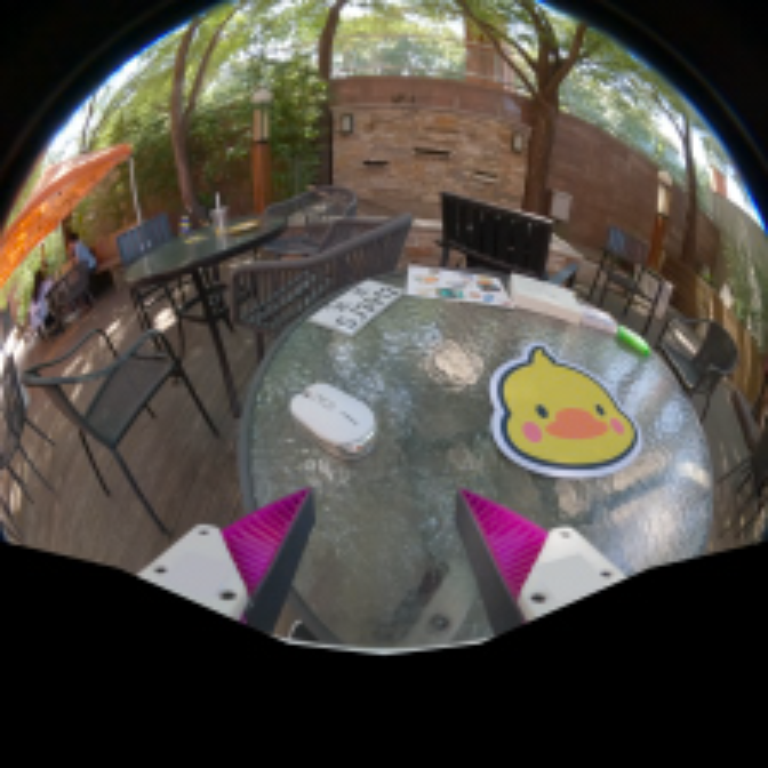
pos of the white computer mouse relative to cam, x right, y down, z forward, in mm
Answer:
(-49, 33, 288)
Give three numbers, x, y, z, in mm: the position of the dark monitor-like screen relative to the camera, with axes x right, y down, z forward.
Answer:
(422, -548, 954)
